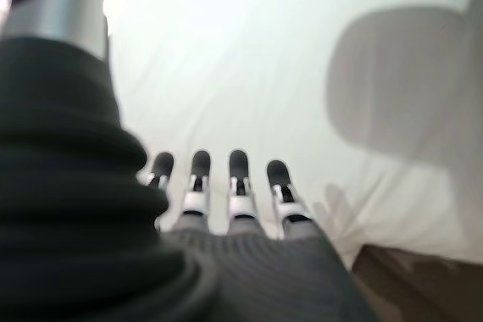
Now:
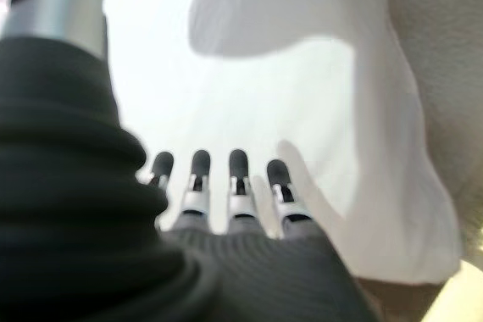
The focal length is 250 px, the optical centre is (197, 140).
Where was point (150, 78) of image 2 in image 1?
[268, 73]
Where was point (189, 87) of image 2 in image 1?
[308, 80]
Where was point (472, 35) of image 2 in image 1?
out of view
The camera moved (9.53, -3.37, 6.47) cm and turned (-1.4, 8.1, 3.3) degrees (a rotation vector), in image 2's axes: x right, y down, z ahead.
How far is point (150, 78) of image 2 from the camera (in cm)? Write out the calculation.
Same point in image 1: (268, 73)
Lens distortion: small
With the camera's turn undone = (268, 73) rotated by (1.4, -8.1, -3.3) degrees = (227, 65)
Shift in x = 227 − 150 = 77 px
Pixels from centre = 227 − 197 = 30 px
Depth = (focal length × move right − pixels from centre × move ahead) / shift = (250 × 9.53 − 30 × 6.47) / 77 = (2382.5 − 194.1) / 77 = 2188.4 / 77 = 28.4 cm
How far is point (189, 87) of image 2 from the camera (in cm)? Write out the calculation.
Same point in image 1: (308, 80)
Lens distortion: small
With the camera's turn undone = (308, 80) rotated by (1.4, -8.1, -3.3) degrees = (265, 72)
Shift in x = 265 − 189 = 76 px
Pixels from centre = 265 − 197 = 68 px
Depth = (focal length × move right − pixels from centre × move ahead) / shift = (250 × 9.53 − 68 × 6.47) / 76 = (2382.5 − 439.96) / 76 = 1942.54 / 76 = 25.6 cm
